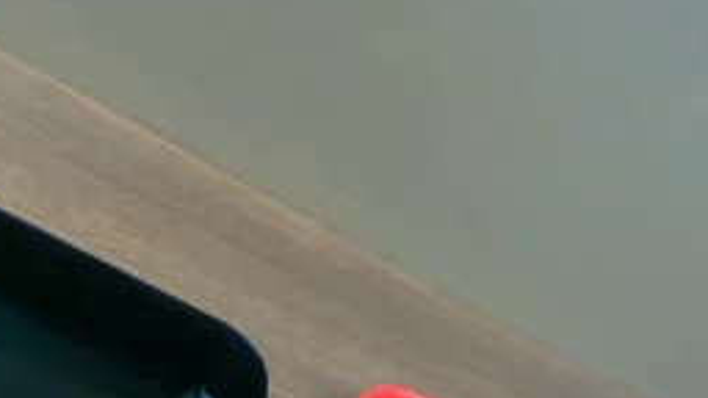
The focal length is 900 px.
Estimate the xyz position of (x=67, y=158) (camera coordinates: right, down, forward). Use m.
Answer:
(-0.168, -0.024, 0.510)

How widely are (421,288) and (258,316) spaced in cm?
18.7

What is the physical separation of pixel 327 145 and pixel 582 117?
16.7 centimetres

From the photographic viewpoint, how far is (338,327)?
53.1cm

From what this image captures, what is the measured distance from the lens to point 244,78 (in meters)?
0.597

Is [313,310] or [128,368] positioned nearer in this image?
[128,368]

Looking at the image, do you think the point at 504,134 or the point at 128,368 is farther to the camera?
the point at 504,134

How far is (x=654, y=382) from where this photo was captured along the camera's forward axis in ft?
2.330

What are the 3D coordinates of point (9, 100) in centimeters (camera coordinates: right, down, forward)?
(-21.0, -6.0, 52.7)

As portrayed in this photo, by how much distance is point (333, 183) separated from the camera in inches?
24.86

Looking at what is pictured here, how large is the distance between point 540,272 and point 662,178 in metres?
0.103

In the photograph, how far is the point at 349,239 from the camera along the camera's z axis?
64.8cm

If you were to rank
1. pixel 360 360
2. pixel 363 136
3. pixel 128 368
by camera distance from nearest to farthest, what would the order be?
pixel 128 368
pixel 360 360
pixel 363 136

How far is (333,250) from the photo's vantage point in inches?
24.21

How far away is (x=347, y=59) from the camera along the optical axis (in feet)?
1.949

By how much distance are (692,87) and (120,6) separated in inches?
14.61

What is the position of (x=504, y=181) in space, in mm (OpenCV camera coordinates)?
(100, -11, 635)

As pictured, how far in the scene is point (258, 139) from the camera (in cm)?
61.5

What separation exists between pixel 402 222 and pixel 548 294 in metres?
0.122

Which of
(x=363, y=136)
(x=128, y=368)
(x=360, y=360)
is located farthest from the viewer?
(x=363, y=136)

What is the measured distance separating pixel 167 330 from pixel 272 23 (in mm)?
271

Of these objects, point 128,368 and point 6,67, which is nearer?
point 128,368

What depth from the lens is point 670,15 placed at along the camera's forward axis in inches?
23.28
